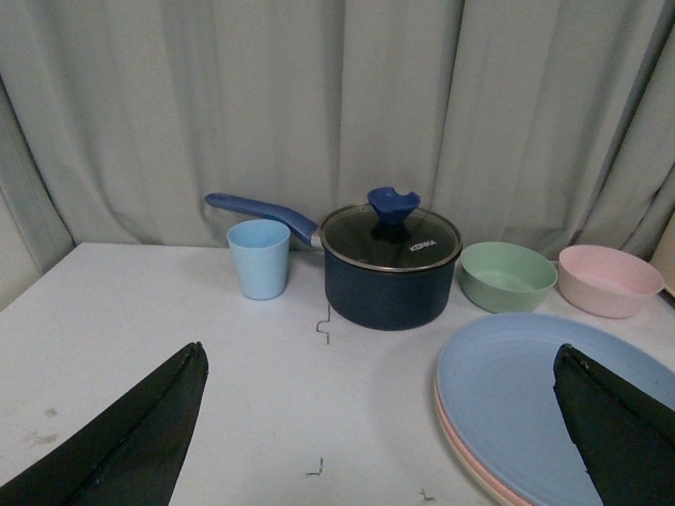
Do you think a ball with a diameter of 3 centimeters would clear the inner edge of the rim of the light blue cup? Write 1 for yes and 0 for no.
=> 1
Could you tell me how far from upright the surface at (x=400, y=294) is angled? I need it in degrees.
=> 6
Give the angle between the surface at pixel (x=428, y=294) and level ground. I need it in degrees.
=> 86
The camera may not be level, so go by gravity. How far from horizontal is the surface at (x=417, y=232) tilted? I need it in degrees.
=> 1
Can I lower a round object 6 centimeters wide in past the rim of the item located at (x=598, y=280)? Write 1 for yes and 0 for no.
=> 1
